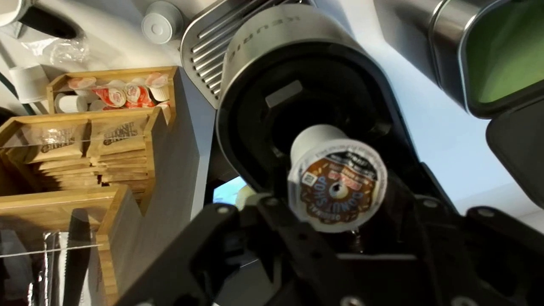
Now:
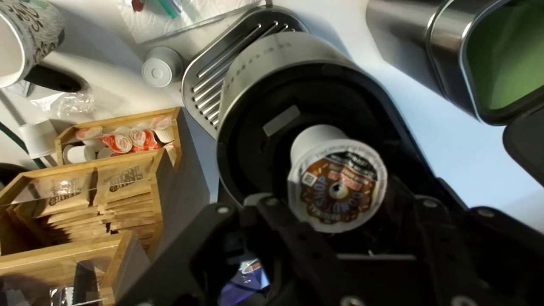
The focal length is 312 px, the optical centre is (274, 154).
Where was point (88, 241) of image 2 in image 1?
[83, 190]
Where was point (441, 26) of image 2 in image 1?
[446, 15]
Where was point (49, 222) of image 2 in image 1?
[41, 168]
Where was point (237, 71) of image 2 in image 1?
[244, 40]
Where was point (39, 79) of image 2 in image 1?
[33, 22]
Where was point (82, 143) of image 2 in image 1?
[75, 93]
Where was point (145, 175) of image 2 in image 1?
[139, 132]
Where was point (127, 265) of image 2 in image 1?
[121, 216]
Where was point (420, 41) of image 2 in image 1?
[423, 28]
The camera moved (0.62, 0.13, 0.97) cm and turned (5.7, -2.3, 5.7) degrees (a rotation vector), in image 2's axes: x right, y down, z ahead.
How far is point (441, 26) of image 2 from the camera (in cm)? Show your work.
Match in image 1: (446, 15)
Lens distortion: small
Without the rotation = (446, 15) rotated by (-5.7, 2.3, -5.7) degrees = (442, 32)
Shift in y = 32 − 26 = 6 px, too small to triangulate
Depth ≈ 28.0 cm
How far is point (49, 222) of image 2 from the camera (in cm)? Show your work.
Match in image 1: (41, 168)
Lens distortion: small
Without the rotation = (41, 168) rotated by (-5.7, 2.3, -5.7) degrees = (61, 221)
Shift in x = 61 − 49 = 12 px
Pixels from centre = 61 − 274 = -213 px
Depth = (focal length × move right − pixels from centre × move ahead) ÷ shift = (312 × 0.62 − (-213) × 0.97) ÷ 12 = (193.44 − (-206.61)) ÷ 12 = 400.05 ÷ 12 = 33.3 cm
